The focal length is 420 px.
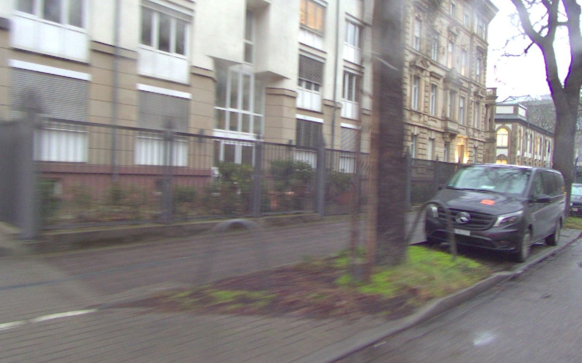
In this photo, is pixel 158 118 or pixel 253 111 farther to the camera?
pixel 253 111

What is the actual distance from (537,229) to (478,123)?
105 feet

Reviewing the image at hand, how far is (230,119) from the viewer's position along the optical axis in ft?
65.5

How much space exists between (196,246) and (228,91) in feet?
37.0

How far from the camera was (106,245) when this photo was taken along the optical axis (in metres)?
6.82

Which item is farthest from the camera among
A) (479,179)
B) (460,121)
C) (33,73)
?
(460,121)

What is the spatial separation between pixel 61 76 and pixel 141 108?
104 inches

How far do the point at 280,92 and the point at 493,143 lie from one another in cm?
3845

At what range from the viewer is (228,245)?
7.42 metres

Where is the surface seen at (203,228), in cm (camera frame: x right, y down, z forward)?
(-180, 93, 853)

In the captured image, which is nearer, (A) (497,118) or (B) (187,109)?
(B) (187,109)

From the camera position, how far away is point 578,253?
959 centimetres

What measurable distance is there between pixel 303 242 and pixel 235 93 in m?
14.5

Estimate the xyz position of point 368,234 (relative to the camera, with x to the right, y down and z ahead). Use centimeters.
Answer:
(94, 63, 528)

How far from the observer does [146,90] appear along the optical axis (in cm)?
1395

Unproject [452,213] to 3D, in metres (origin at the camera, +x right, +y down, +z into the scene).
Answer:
(2.74, 0.53, 7.46)

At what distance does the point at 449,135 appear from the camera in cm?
3333

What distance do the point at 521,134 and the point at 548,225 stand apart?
45292mm

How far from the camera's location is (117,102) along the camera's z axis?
13.0m

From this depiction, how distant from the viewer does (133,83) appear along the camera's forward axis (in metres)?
13.5

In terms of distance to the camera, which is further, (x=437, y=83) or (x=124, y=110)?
(x=437, y=83)

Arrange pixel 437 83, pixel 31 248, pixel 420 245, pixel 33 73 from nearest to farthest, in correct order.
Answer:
pixel 31 248 < pixel 420 245 < pixel 33 73 < pixel 437 83

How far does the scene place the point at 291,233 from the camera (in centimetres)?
898
